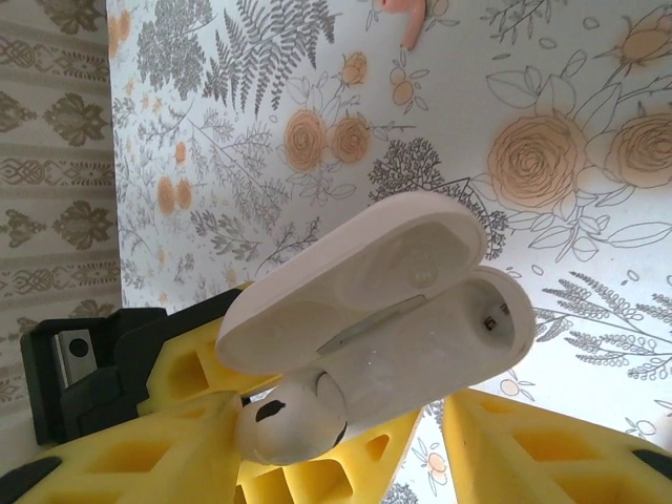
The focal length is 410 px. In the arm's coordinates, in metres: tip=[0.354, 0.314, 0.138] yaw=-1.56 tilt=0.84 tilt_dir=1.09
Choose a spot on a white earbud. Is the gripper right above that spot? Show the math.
White earbud: at (297, 422)
Where the gripper would land: (344, 407)
Gap right in the picture ≈ -0.001 m
Gap up in the picture ≈ 0.001 m
Picture right, in the arm's axes = (cos(yaw), sin(yaw)) = (cos(-1.56), sin(-1.56)) = (0.011, -1.000)
Picture up, in the arm's axes = (-sin(yaw), cos(yaw)) = (1.000, 0.011)
Move = gap right · picture right + gap up · picture up = -0.001 · (0.011, -1.000) + 0.001 · (1.000, 0.011) = (0.001, 0.001) m
New position = tip + move = (0.354, 0.314) + (0.001, 0.001) = (0.355, 0.315) m
Distance to move = √(0.001² + 0.001²) = 0.001 m
Lined up (within 0.02 m)? 0.001 < 0.02, so yes
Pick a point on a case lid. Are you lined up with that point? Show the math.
Case lid: at (414, 244)
Where the gripper would land: (344, 407)
Gap right in the picture ≈ 0.021 m
Gap up in the picture ≈ 0.038 m
Picture right, in the arm's axes = (cos(yaw), sin(yaw)) = (cos(-1.56), sin(-1.56)) = (0.011, -1.000)
Picture up, in the arm's axes = (-sin(yaw), cos(yaw)) = (1.000, 0.011)
Move = gap right · picture right + gap up · picture up = 0.021 · (0.011, -1.000) + 0.038 · (1.000, 0.011) = (0.038, -0.021) m
New position = tip + move = (0.354, 0.314) + (0.038, -0.021) = (0.392, 0.293) m
Distance to move = √(0.038² + (-0.021)²) = 0.043 m
Lined up (within 0.02 m)? 0.043 ≥ 0.02, so no
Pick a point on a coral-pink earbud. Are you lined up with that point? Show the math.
Coral-pink earbud: at (414, 23)
Where the gripper would land: (344, 407)
Gap right in the picture ≈ -0.056 m, after correcting for the viewing angle (in raw pixels, the point is right of the landing spot)
Gap up in the picture ≈ 0.140 m
Picture right, in the arm's axes = (cos(yaw), sin(yaw)) = (cos(-1.56), sin(-1.56)) = (0.011, -1.000)
Picture up, in the arm's axes = (-sin(yaw), cos(yaw)) = (1.000, 0.011)
Move = gap right · picture right + gap up · picture up = -0.056 · (0.011, -1.000) + 0.140 · (1.000, 0.011) = (0.139, 0.058) m
New position = tip + move = (0.354, 0.314) + (0.139, 0.058) = (0.493, 0.372) m
Distance to move = √(0.139² + 0.058²) = 0.151 m
Lined up (within 0.02 m)? 0.151 ≥ 0.02, so no
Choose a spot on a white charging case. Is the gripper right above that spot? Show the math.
White charging case: at (389, 307)
Where the gripper would land: (344, 407)
Gap right in the picture ≈ 0.012 m
Gap up in the picture ≈ 0.025 m
Picture right, in the arm's axes = (cos(yaw), sin(yaw)) = (cos(-1.56), sin(-1.56)) = (0.011, -1.000)
Picture up, in the arm's axes = (-sin(yaw), cos(yaw)) = (1.000, 0.011)
Move = gap right · picture right + gap up · picture up = 0.012 · (0.011, -1.000) + 0.025 · (1.000, 0.011) = (0.025, -0.012) m
New position = tip + move = (0.354, 0.314) + (0.025, -0.012) = (0.379, 0.302) m
Distance to move = √(0.025² + (-0.012)²) = 0.028 m
Lined up (within 0.02 m)? 0.028 ≥ 0.02, so no
